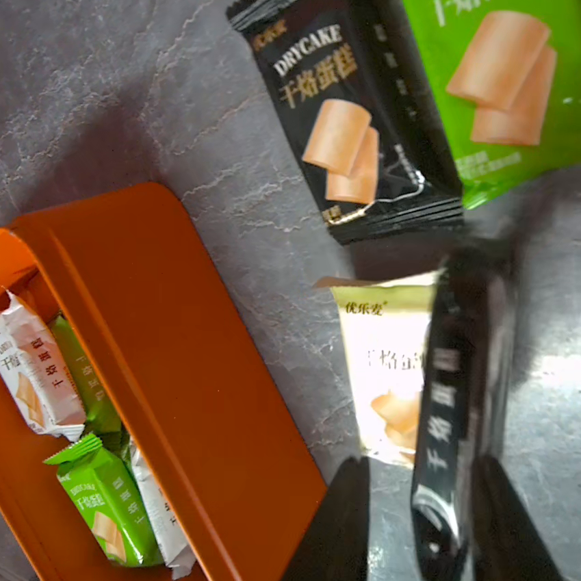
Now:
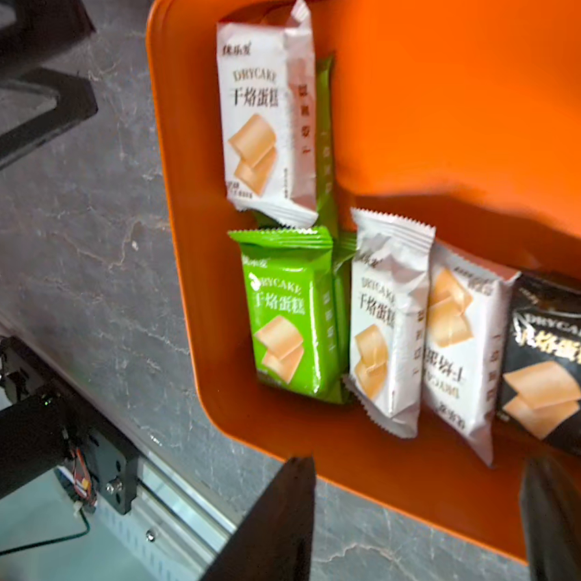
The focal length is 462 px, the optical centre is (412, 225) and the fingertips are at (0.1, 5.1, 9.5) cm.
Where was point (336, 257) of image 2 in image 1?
[113, 448]
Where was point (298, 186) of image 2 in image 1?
[61, 411]
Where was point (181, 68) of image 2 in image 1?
out of view
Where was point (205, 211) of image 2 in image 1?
[23, 452]
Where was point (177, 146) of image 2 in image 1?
out of view
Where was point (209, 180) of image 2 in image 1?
[20, 428]
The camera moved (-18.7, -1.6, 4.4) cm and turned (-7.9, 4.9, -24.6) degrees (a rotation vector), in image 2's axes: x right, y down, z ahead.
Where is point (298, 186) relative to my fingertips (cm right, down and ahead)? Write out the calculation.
Same point in image 1: (61, 411)
Lens distortion: small
With the camera's turn undone = (61, 411) rotated by (7.9, -4.9, 24.6) degrees = (-32, 177)
Shift in x = -32 - 298 = -330 px
Pixels from centre = -32 - 412 = -444 px
Depth = (focal length × move right - pixels from centre × move ahead) / shift = (462 × (-18.7) - (-444) × 4.4) / (-330) = (-8639.4 - (-1953.6)) / (-330) = -6685.8 / (-330) = 20.3 cm
Right of the camera = (x - centre x) × depth / focal length = (298 - 412) × 20.3 / 462 = -5.0 cm
Down from the camera = (y - centre y) × depth / focal length = (186 - 225) × 20.3 / 462 = -1.7 cm
Offset = (right, down, depth) - fingertips = (-5.0, -1.7, 20.3) - (0.1, 5.1, 9.5) = (-5.1, -6.8, 10.8) cm
Would the fingertips close on that exact spot? no
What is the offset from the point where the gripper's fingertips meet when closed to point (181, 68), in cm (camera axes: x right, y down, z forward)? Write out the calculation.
Same point in image 1: out of view, so can't triangulate
Depth by eye ≈ 20.2 cm
Right of the camera ≈ -10.1 cm
Down from the camera ≈ -6.4 cm
Offset = (right, down, depth) - fingertips = (-10.1, -6.4, 20.2) - (0.1, 5.1, 9.5) = (-10.2, -11.5, 10.7) cm
Would the fingertips close on that exact spot? no
